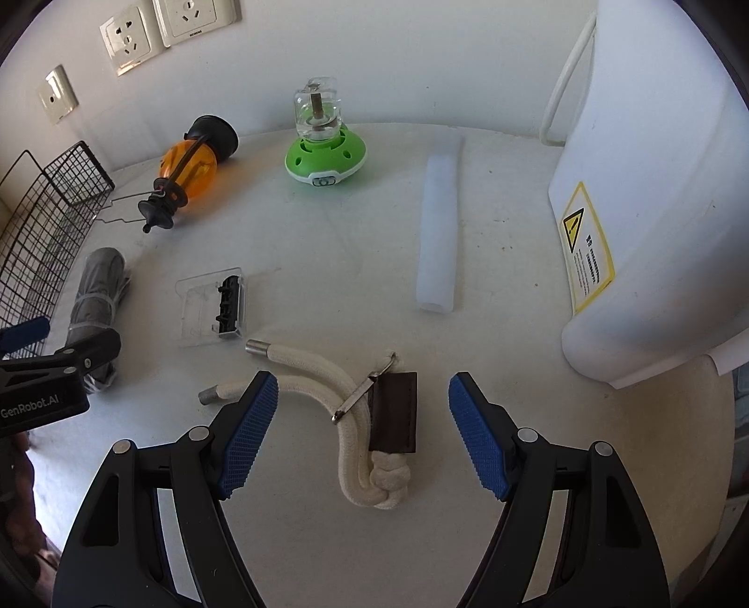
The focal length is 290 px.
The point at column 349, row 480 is 19 millimetres above the tabletop.
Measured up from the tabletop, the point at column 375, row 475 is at 16 millimetres.
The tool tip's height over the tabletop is 17 millimetres.
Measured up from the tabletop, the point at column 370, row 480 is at 16 millimetres.
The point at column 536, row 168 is 0 millimetres above the tabletop.
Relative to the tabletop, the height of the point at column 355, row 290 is 0 millimetres.
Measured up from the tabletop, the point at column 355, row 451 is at 18 millimetres.
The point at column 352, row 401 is 19 millimetres above the tabletop.
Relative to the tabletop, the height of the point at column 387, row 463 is 16 millimetres.
